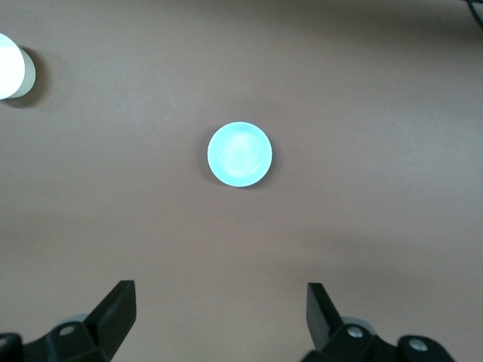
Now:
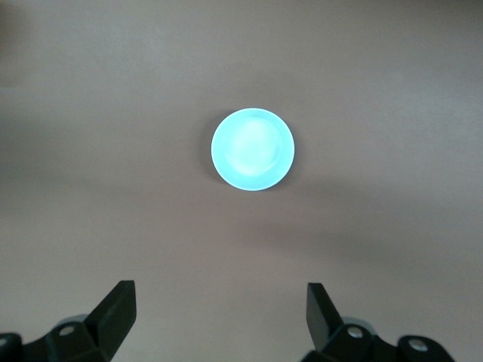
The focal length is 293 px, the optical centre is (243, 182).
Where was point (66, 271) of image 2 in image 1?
[86, 264]
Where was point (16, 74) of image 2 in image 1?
[58, 102]
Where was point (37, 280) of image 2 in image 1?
[61, 272]
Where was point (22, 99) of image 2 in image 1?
[60, 122]
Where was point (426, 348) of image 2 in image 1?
on the gripper
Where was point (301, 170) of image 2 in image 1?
[280, 171]
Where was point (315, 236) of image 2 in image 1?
[295, 226]
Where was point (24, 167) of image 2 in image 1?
[58, 174]
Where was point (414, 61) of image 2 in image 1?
[360, 85]
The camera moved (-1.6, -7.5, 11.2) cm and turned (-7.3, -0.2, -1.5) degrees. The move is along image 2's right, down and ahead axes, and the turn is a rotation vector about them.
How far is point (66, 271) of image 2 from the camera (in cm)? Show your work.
Match in image 1: (86, 264)
Lens distortion: small
With the camera's turn undone = (86, 264) rotated by (7.3, 0.2, 1.5) degrees = (90, 221)
Shift in y = 221 - 271 = -50 px
Pixels from centre = 221 - 182 = 39 px
Depth = (focal length · move down - pixels from centre · move ahead) / shift = (293 · (-7.5) - 39 · 11.2) / (-50) = (-2197.5 - 436.8) / (-50) = -2634.3 / (-50) = 52.7 cm
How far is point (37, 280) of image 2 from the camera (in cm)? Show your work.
Match in image 1: (61, 272)
Lens distortion: small
With the camera's turn undone = (61, 272) rotated by (7.3, 0.2, 1.5) degrees = (66, 228)
Shift in y = 228 - 280 = -52 px
Pixels from centre = 228 - 182 = 46 px
Depth = (focal length · move down - pixels from centre · move ahead) / shift = (293 · (-7.5) - 46 · 11.2) / (-52) = (-2197.5 - 515.2) / (-52) = -2712.7 / (-52) = 52.2 cm
